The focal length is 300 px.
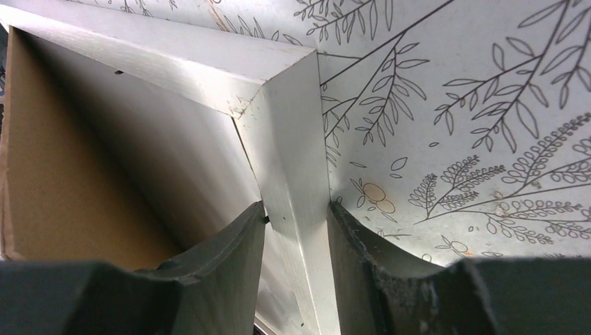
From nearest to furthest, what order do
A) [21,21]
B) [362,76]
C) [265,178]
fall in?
[362,76] < [265,178] < [21,21]

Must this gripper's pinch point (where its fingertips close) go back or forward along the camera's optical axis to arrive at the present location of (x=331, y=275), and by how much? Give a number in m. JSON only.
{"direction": "forward", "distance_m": 0.030}

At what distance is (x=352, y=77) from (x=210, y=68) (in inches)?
1.79

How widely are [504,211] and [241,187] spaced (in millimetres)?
116

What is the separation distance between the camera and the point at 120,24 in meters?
0.143

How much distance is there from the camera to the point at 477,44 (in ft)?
0.220

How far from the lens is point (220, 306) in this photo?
0.215 feet

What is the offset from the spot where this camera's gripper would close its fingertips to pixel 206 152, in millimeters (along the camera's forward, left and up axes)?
(11, 48, 28)

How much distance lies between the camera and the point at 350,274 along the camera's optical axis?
85mm

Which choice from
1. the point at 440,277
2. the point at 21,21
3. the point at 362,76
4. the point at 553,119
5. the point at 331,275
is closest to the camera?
the point at 440,277

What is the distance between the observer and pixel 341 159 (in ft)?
0.405

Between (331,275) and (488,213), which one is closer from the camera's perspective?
(488,213)

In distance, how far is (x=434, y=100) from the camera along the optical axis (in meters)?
0.082

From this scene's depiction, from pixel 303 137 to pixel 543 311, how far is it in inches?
3.39

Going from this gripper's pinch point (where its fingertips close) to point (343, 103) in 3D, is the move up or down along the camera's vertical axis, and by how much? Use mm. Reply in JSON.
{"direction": "up", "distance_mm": 41}

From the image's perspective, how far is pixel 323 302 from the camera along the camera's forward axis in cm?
19.0

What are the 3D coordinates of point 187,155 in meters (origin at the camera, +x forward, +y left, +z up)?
(0.181, 0.067, 0.009)

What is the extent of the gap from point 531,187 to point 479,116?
0.080 ft

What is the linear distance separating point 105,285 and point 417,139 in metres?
0.087

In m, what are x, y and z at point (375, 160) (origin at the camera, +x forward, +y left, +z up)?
(0.111, -0.029, 0.004)

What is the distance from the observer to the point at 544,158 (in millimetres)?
73

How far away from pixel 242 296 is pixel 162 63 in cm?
8.9

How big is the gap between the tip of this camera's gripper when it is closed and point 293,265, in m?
0.033

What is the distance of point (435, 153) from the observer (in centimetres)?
9.2

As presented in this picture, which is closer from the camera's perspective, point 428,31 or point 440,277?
point 440,277

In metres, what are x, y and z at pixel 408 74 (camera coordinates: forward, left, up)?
(0.082, -0.030, 0.026)

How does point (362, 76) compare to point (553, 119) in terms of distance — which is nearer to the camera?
point (553, 119)
